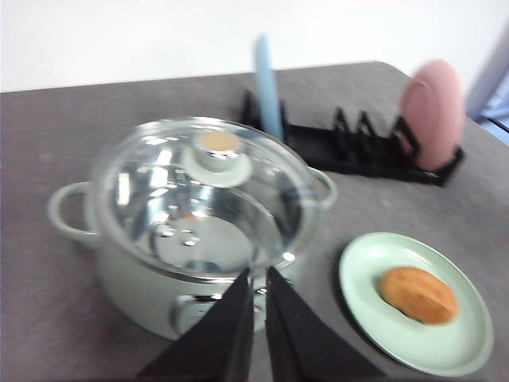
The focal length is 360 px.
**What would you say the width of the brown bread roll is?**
62 millimeters, roughly.

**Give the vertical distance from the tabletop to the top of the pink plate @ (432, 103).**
It reaches 204 millimeters.

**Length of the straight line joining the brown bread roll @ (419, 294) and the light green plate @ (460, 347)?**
89 millimeters

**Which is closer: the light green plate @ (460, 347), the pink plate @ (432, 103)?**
The light green plate is closer to the camera.

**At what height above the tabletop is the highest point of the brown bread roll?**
Its top is 57 millimeters up.

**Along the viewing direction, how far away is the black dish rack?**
Looks like 695 millimeters.

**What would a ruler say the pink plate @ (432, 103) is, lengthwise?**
That's around 180 millimeters.

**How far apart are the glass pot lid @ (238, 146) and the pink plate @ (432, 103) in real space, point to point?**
roughly 423 millimeters

